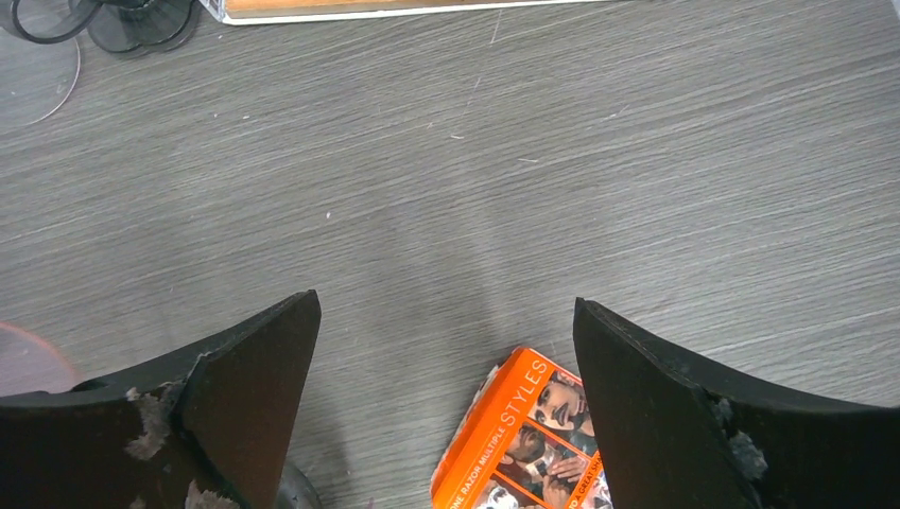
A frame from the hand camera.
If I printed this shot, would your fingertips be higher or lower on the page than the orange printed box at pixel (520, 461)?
Higher.
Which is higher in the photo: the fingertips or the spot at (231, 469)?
The fingertips.
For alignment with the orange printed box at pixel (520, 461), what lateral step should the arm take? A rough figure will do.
Right 4 centimeters.
